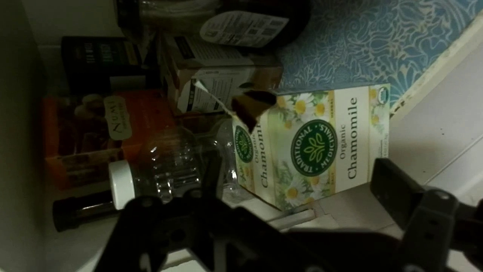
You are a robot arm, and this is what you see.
Of the brown box at (x=222, y=79) and the chamomile tea box at (x=328, y=140), which lies nearer to the camera?
[a] the brown box [b] the chamomile tea box
Answer: b
Determine whether the chamomile tea box at (x=328, y=140) is narrower than 4cm.
[a] Yes [b] No
Answer: b
What's the range from the camera to the orange Numi box at (x=109, y=129)?
[a] 14cm [b] 30cm [c] 6cm
Answer: b
